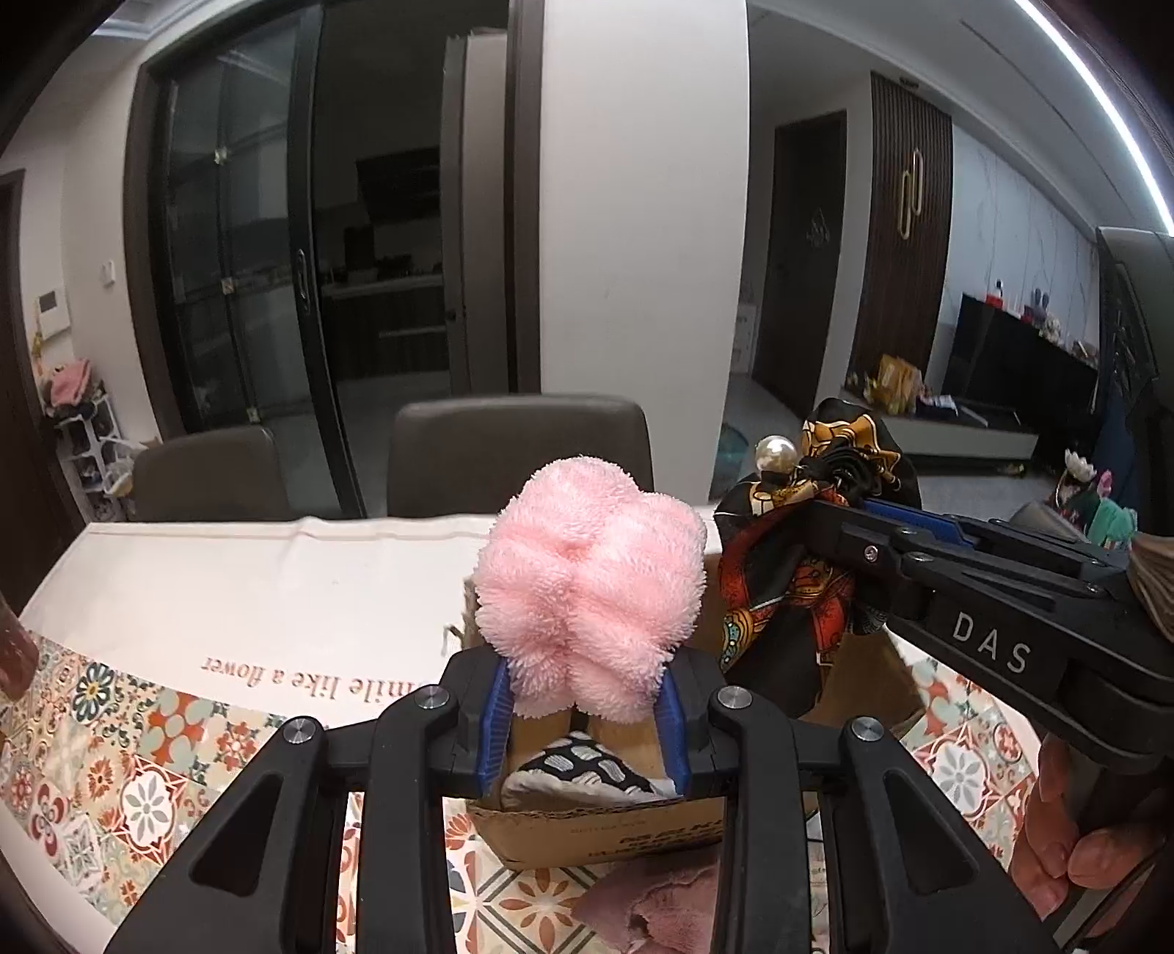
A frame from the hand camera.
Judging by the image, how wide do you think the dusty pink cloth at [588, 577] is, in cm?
roughly 4.9 centimeters

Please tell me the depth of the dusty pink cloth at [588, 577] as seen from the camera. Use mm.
roughly 96 millimeters

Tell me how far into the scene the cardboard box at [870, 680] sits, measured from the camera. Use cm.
roughly 21.7 centimeters

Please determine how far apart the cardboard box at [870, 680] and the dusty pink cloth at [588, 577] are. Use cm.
roughly 23.2 centimeters

